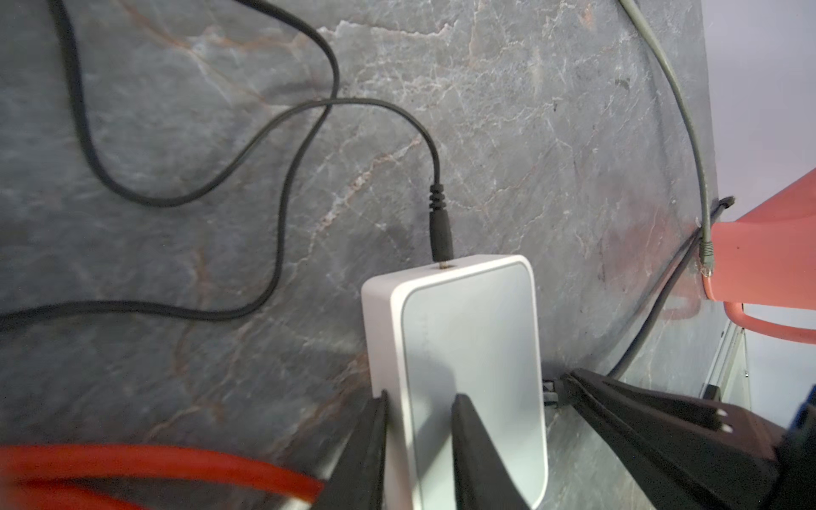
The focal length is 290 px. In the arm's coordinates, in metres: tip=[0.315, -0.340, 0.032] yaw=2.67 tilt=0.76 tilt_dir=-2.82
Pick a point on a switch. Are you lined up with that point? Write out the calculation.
Switch: at (468, 336)
Spot straight below the gripper: (410, 416)
Offset right in the image ≈ 0.017 m
Offset up in the image ≈ 0.023 m
Image right, in the arm's axes = (cos(yaw), sin(yaw)) = (cos(2.67), sin(2.67)) = (-0.891, 0.454)
Image up, in the arm's axes = (-sin(yaw), cos(yaw)) = (-0.454, -0.891)
Move = offset right · image right + offset up · image up = 0.017 · (-0.891, 0.454) + 0.023 · (-0.454, -0.891) = (-0.026, -0.013) m
Goal = tip + move = (0.315, -0.340) + (-0.026, -0.013) = (0.289, -0.353) m
Distance to move = √((-0.026)² + (-0.013)²) = 0.029 m
Lined up (within 0.02 m)? 0.029 ≥ 0.02, so no
